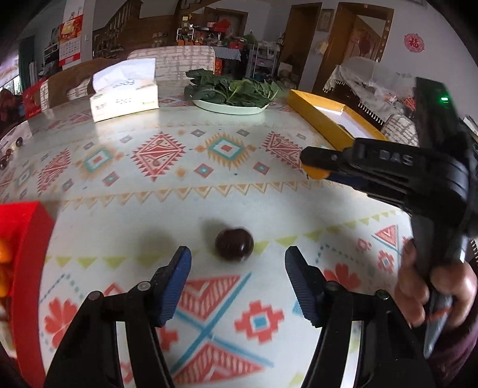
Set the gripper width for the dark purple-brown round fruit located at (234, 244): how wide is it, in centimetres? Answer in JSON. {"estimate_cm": 2.9}
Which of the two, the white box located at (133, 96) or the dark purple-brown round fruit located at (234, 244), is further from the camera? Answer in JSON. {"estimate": "white box"}
